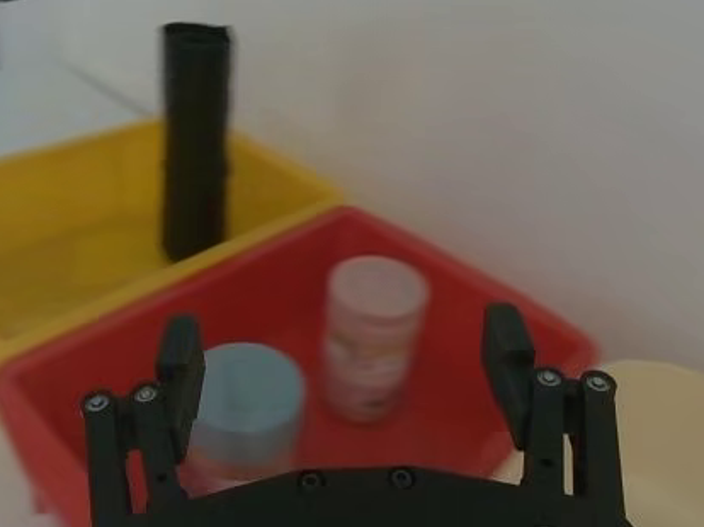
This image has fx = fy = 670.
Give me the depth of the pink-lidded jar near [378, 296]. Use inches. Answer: 13.1in.
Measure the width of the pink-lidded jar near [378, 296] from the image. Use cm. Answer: Close to 4.4cm.
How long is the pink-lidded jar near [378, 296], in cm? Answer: I'd guess 8.8cm.
